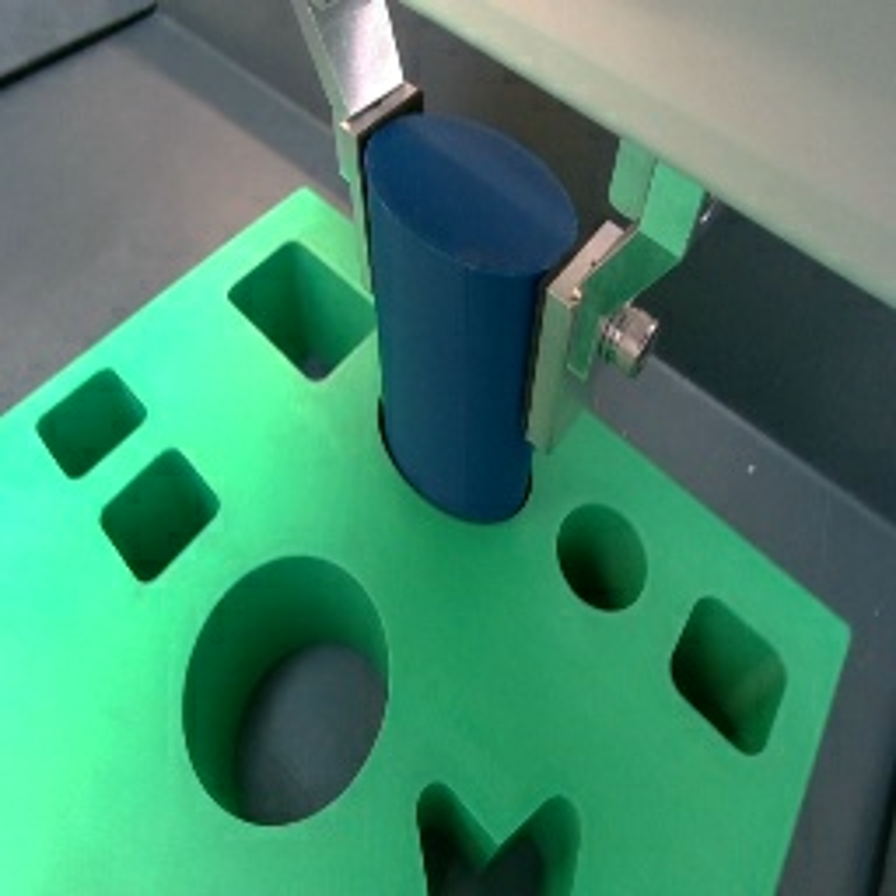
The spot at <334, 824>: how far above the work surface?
~0.049 metres
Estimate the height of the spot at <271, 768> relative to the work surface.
~0.000 metres
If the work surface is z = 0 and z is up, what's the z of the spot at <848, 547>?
~0.000 metres
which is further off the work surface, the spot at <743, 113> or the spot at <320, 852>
the spot at <743, 113>
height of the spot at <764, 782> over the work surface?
~0.049 metres
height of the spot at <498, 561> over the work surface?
~0.051 metres
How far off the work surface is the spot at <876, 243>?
~0.158 metres
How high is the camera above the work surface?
~0.197 metres
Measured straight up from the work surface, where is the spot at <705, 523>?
~0.049 metres
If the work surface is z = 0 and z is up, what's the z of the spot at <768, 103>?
~0.165 metres
